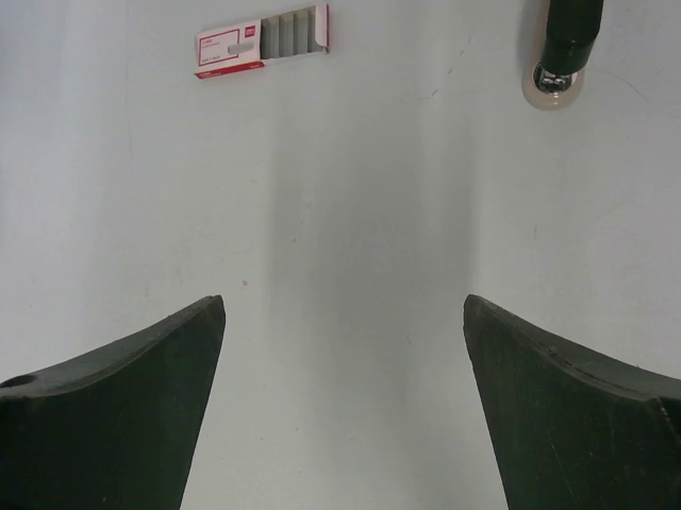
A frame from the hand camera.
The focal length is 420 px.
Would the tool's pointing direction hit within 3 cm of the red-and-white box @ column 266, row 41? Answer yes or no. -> No
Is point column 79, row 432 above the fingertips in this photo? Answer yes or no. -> No
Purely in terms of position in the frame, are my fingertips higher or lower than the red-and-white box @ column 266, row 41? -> Lower
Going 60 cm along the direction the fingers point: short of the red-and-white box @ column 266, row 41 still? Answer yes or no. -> No
